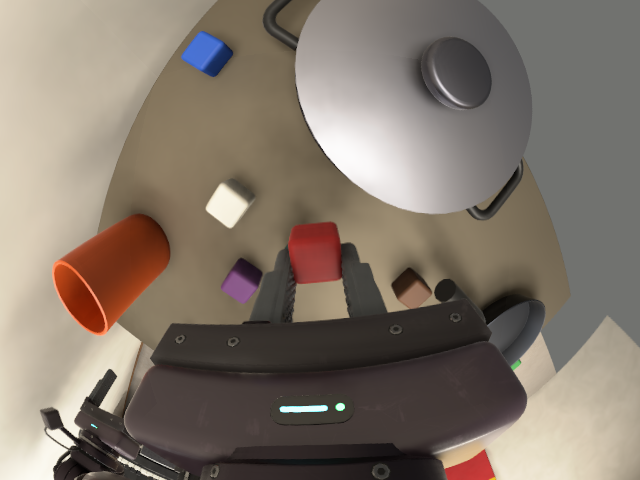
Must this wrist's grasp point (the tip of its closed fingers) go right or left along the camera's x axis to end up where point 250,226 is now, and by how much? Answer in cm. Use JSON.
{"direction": "left", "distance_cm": 6.4}

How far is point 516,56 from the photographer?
106 mm

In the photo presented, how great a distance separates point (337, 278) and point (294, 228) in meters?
0.041

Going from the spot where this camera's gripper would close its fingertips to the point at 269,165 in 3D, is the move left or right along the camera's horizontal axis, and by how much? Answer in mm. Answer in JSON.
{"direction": "left", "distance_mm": 42}

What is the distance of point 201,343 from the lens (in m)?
0.067

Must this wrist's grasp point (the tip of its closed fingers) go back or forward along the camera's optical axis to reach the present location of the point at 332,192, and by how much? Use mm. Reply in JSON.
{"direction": "forward", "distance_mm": 48}

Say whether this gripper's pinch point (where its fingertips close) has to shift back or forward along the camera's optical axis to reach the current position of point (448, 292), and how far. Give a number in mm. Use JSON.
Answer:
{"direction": "forward", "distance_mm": 20}

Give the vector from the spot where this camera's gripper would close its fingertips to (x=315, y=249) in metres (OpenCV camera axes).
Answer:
(-0.001, -0.007, -0.030)

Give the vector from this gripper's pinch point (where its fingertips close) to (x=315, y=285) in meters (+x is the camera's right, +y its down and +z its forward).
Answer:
(-0.003, 0.035, 0.086)

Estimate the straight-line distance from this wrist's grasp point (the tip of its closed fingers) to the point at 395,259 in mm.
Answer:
110

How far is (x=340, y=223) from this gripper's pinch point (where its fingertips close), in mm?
69

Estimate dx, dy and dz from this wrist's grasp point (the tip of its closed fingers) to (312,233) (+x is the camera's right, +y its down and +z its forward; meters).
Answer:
(-0.003, -0.016, -0.024)

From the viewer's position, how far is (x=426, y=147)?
141 millimetres

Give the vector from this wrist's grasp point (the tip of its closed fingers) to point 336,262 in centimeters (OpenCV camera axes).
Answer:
(1.1, 0.0, -2.6)

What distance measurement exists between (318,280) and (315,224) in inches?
1.41

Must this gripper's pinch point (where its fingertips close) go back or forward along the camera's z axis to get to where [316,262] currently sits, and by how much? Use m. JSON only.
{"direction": "back", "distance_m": 0.026}

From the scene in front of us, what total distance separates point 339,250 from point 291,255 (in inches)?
1.08

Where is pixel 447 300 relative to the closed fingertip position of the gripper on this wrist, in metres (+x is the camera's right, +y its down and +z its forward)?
(0.109, 0.038, 0.017)

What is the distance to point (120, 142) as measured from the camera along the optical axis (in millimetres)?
227

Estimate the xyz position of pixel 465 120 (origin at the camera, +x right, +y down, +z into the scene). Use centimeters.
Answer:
(10.1, -8.3, 13.2)
